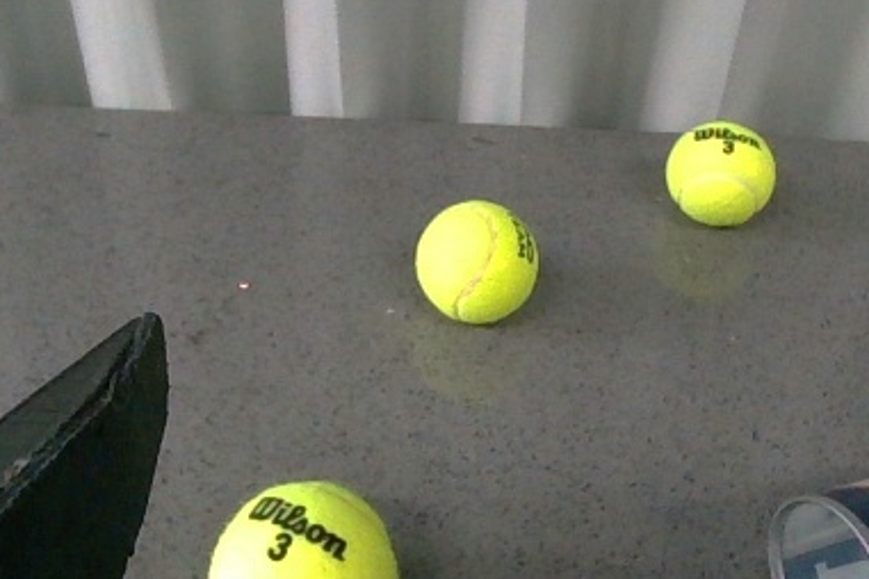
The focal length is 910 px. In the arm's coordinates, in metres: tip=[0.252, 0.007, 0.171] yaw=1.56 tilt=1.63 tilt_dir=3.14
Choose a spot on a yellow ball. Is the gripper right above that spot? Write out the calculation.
Yellow ball: at (304, 571)
Spot straight below the gripper: below the image
Gap right in the image ≈ -0.053 m
Gap up in the image ≈ 0.135 m
Image right, in the arm's axes = (cos(yaw), sin(yaw)) = (cos(1.56), sin(1.56)) = (0.011, 1.000)
Image up, in the arm's axes = (-sin(yaw), cos(yaw)) = (-1.000, 0.011)
Move = gap right × image right + gap up × image up = -0.053 × (0.011, 1.000) + 0.135 × (-1.000, 0.011) = (-0.136, -0.052) m
Target = tip + move = (0.252, 0.007) + (-0.136, -0.052) = (0.116, -0.045) m
Distance to move = √((-0.136)² + (-0.052)²) = 0.146 m
Lined up (within 0.02 m)? 0.146 ≥ 0.02, so no
